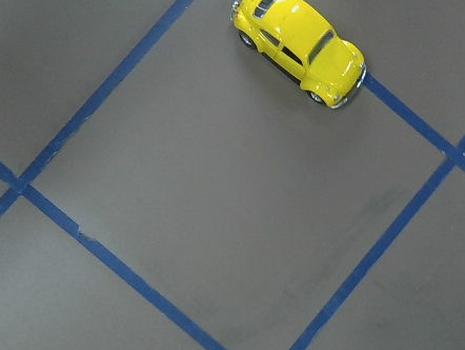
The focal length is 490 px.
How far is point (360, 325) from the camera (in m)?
0.387
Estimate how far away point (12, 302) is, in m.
0.371
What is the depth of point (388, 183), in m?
0.392
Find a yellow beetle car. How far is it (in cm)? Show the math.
Location: (278, 24)
Opposite edges: (279, 65), (320, 14)
Span in the image = sqrt((320 - 279)**2 + (65 - 14)**2) = 65 px
Actual span ~ 4.6 cm
Depth = focal length * actual span / span in the image = 490 * 4.6 / 65 = 34.7 cm
